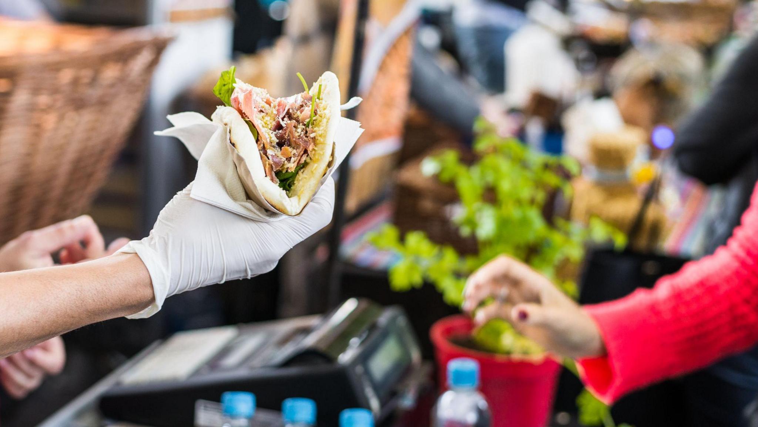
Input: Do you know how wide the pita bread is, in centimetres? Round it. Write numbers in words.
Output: eleven centimetres
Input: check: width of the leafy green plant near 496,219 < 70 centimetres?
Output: yes
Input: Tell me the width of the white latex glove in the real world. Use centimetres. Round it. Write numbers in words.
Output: nine centimetres
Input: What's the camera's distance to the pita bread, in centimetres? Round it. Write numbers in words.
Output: ninety-seven centimetres
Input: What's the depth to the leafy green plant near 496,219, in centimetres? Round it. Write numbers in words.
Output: one hundred sixty centimetres
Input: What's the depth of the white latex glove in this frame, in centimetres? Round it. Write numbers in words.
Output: ninety-eight centimetres
